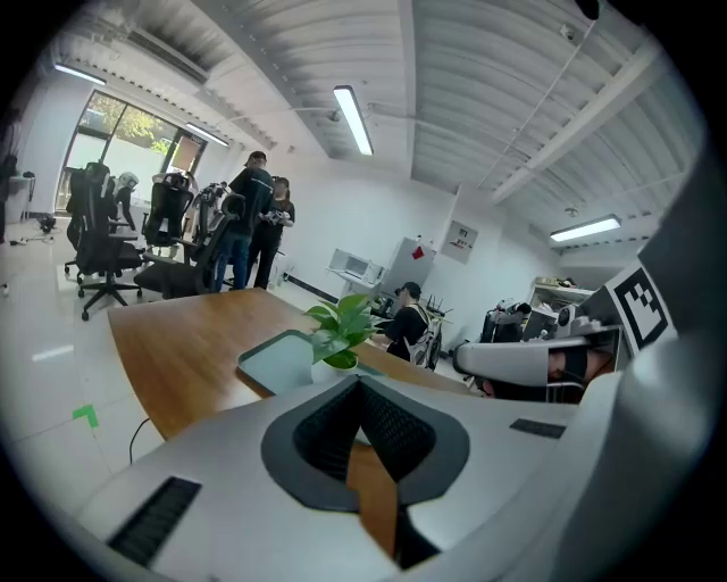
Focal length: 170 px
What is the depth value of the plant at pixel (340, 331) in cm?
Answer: 34.0 cm
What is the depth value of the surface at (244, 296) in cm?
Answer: 60.7 cm
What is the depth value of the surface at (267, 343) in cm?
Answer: 40.3 cm
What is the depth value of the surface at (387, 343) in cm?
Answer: 148.7 cm
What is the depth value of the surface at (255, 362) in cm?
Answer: 33.7 cm
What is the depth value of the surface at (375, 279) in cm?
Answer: 234.9 cm
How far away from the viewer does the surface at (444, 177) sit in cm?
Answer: 265.2 cm
